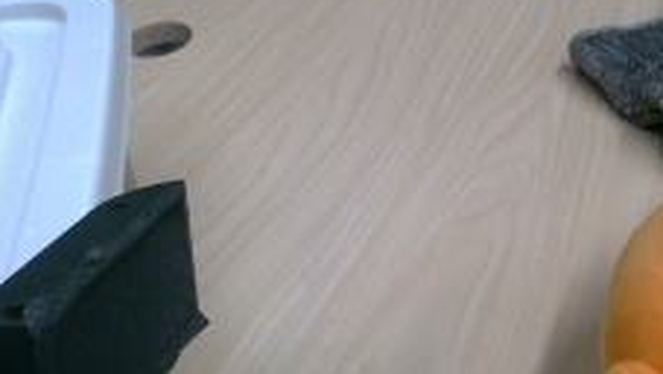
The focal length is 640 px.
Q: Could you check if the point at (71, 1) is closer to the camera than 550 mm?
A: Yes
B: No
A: A
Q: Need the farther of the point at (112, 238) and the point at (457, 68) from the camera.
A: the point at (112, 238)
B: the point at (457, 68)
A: B
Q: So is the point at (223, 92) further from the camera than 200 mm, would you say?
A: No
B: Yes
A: B
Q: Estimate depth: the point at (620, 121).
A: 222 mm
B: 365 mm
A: B
